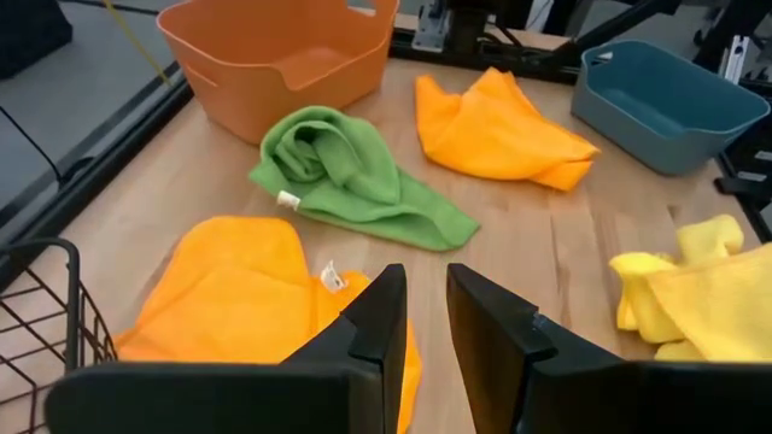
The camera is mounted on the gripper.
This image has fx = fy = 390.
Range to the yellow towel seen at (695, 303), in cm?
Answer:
About 29.4 cm from the camera.
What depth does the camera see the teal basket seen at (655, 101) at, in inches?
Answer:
About 22.4 in from the camera.
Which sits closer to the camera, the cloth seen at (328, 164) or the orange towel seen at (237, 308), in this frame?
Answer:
The orange towel is the nearer one.
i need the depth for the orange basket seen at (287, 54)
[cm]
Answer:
The depth is 62.0 cm.
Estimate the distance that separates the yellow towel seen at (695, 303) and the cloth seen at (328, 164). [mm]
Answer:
That's roughly 338 mm.
